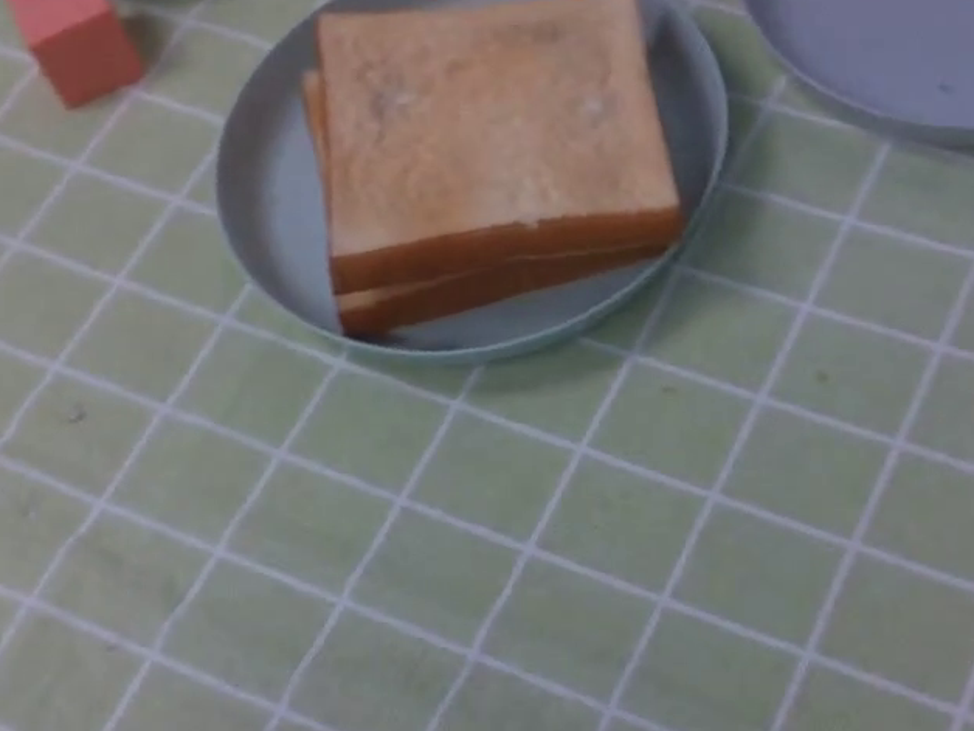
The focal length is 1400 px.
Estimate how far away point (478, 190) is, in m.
0.46
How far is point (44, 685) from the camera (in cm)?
45.0
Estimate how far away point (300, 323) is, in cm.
48.0
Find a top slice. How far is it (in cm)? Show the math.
Pixel: (493, 126)
Edge pixels: (330, 153), (659, 122)
Apparent size = √((659 - 330)² + (153 - 122)²) = 330 px
True size ≈ 11.1 cm
Depth = focal length · true size / apparent size = 1400 · 11.1 / 330 = 47.1 cm
